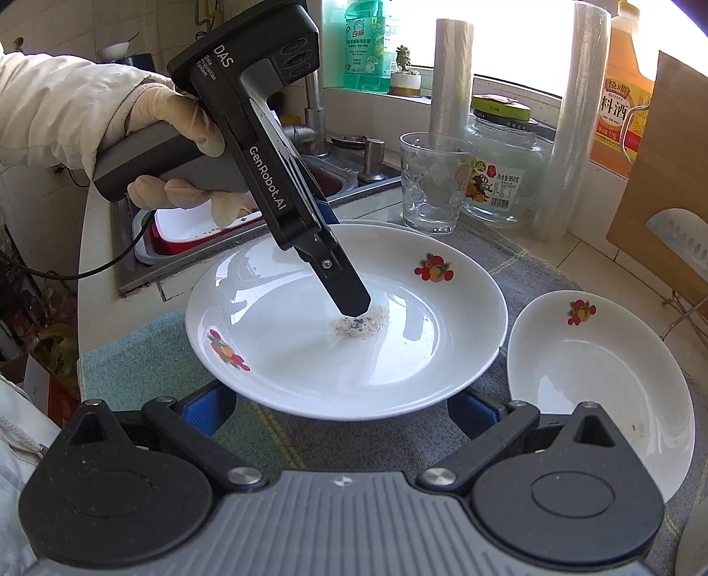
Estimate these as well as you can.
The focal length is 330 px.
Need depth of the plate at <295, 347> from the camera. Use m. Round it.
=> 0.16 m
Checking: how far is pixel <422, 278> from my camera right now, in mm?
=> 196 mm
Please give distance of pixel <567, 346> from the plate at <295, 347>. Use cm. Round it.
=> 21 cm
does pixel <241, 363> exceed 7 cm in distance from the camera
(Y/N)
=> Y
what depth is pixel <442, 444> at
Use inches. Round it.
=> 7 in
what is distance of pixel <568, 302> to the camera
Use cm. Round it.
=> 22 cm
